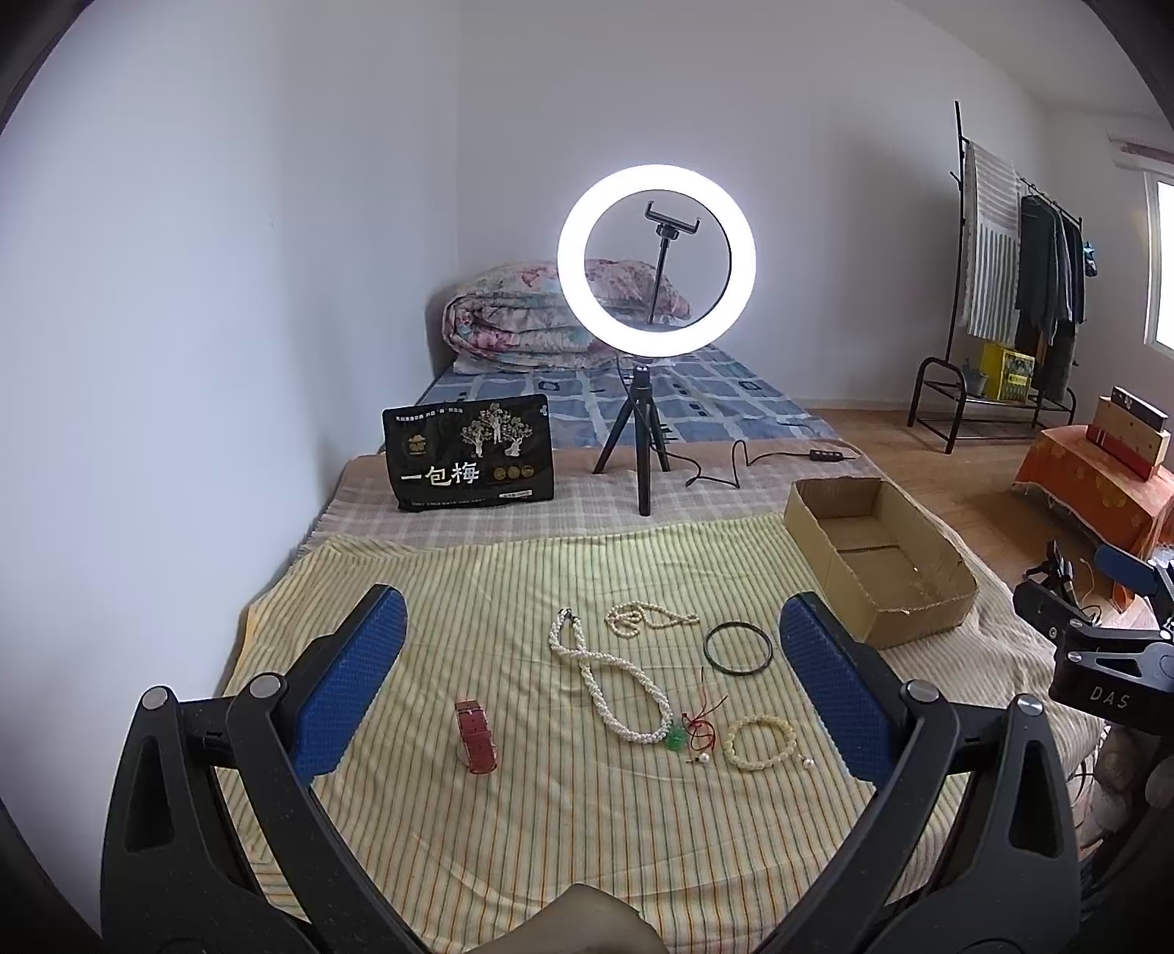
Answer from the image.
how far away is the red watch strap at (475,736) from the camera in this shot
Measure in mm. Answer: Maybe 269 mm.
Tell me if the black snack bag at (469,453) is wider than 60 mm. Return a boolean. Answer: true
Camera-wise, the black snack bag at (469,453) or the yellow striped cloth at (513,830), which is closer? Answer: The yellow striped cloth is closest.
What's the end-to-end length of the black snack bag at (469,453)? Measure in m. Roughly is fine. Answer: Estimated 0.24 m.
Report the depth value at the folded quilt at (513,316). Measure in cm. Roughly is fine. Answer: Looks like 126 cm.
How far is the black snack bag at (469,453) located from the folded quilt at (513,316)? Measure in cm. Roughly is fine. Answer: Somewhere around 77 cm.
